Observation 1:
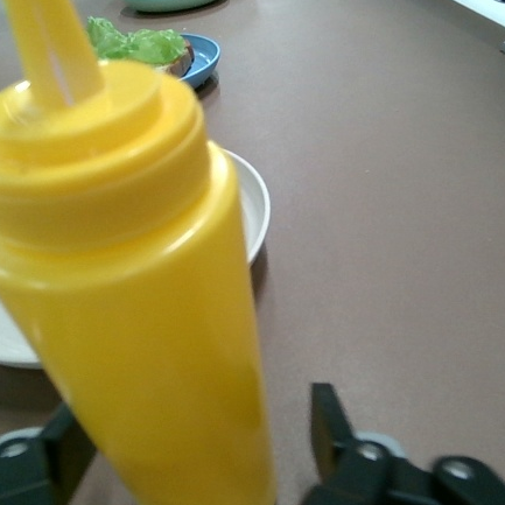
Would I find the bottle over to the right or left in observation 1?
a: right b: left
b: left
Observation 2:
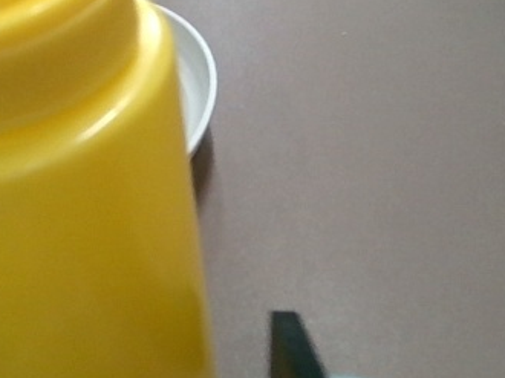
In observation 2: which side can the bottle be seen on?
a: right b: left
b: left
